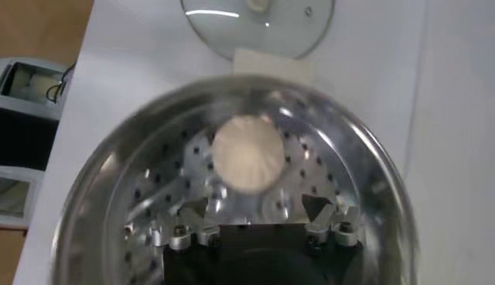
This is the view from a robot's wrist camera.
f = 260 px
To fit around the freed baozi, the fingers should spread 7.1 cm.
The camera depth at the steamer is 24.5 cm.
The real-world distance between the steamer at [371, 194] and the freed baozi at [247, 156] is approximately 12.6 cm.
